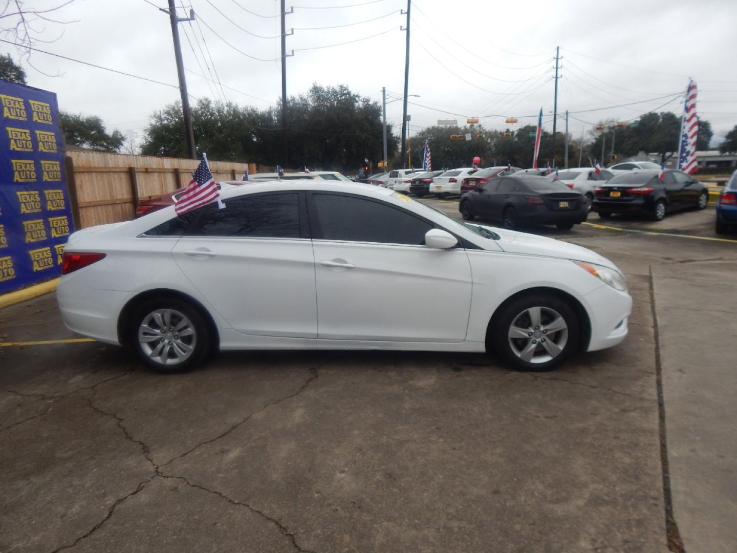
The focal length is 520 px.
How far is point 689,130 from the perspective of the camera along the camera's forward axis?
757 inches

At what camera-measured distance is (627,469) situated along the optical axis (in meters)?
2.92

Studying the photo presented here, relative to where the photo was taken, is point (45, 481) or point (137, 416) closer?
point (45, 481)

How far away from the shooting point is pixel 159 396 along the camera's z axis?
402 centimetres

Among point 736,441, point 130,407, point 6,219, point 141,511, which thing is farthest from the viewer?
point 6,219

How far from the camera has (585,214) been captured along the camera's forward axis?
13.2 m

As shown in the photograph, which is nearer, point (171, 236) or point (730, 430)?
point (730, 430)

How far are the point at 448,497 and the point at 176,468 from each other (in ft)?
5.15

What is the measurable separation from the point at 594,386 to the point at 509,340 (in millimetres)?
716

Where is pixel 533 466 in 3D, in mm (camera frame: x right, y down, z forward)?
(936, 1082, 2963)

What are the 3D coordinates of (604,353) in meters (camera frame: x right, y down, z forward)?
(2.12, 0.69, 4.68)

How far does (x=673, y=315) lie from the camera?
18.7 ft

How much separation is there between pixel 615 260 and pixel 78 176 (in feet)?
35.4

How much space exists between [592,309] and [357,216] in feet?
6.66

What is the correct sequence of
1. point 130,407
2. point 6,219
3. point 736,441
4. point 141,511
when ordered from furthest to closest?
point 6,219
point 130,407
point 736,441
point 141,511

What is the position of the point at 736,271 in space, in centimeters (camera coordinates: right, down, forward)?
(565, -7, 800)

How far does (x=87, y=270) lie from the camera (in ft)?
14.2

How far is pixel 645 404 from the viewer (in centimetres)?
368

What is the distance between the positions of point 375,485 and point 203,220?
8.69 feet

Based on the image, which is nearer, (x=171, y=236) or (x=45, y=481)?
(x=45, y=481)

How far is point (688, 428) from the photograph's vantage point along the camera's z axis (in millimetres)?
3328

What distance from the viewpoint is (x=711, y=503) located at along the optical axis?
2.61 m

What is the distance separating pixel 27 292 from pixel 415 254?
6304mm
